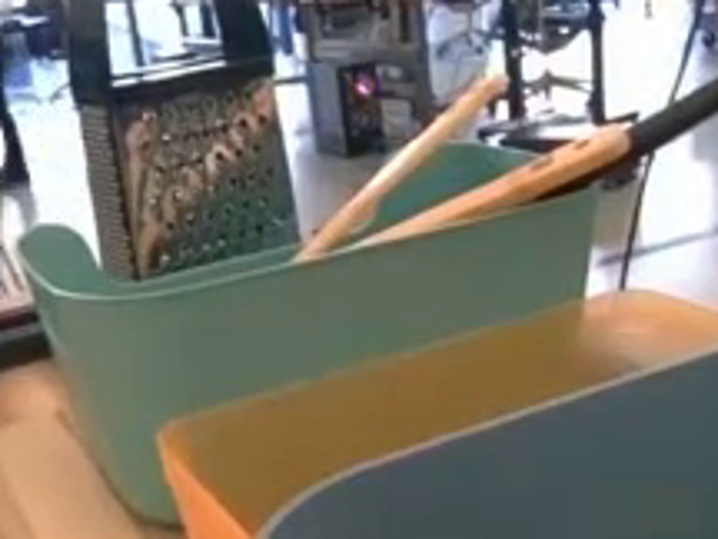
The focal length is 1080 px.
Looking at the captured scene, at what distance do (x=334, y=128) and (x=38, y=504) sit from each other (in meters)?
5.070

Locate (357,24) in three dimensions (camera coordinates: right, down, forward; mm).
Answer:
(-18, -1187, 5501)

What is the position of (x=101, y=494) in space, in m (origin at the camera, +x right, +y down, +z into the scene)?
(-0.129, 0.112, 0.522)

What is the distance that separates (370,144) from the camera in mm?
5414

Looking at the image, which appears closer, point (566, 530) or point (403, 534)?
point (403, 534)

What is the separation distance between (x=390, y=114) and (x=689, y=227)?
196.9cm

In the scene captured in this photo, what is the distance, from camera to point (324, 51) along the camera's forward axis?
549.5 cm

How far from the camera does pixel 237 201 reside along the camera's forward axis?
2.135ft

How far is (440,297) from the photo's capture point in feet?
1.588

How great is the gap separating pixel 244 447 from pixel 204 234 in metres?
0.216

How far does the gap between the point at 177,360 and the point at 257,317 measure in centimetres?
3.7

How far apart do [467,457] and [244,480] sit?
7.85 inches

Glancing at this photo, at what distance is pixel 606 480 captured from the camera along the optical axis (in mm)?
295

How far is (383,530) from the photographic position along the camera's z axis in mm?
262

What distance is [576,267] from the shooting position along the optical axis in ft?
1.705

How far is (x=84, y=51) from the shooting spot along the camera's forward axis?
594 mm

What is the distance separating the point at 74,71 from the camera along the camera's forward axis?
0.600m

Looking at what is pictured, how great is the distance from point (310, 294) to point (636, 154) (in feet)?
0.546

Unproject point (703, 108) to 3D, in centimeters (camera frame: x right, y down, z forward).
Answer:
(15.2, -7.0, 49.5)
